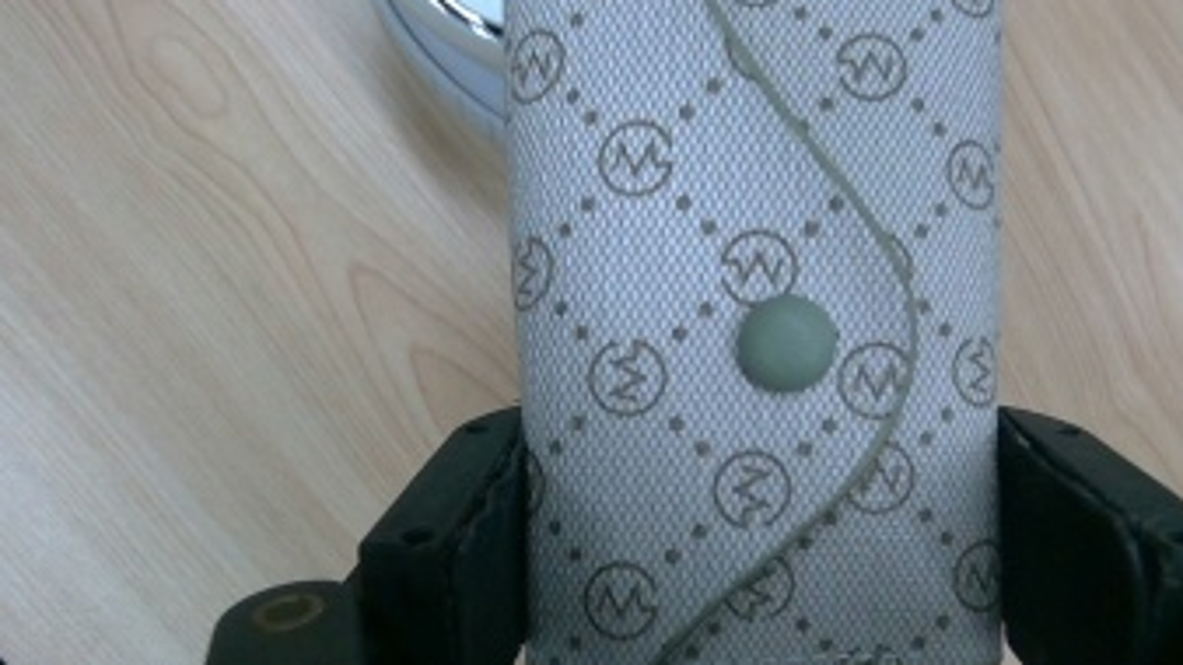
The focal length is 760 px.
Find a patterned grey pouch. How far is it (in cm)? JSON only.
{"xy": [754, 341], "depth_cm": 8.3}
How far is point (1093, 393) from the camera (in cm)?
26.7
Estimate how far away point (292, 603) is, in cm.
6.6
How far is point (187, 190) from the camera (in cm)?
20.5
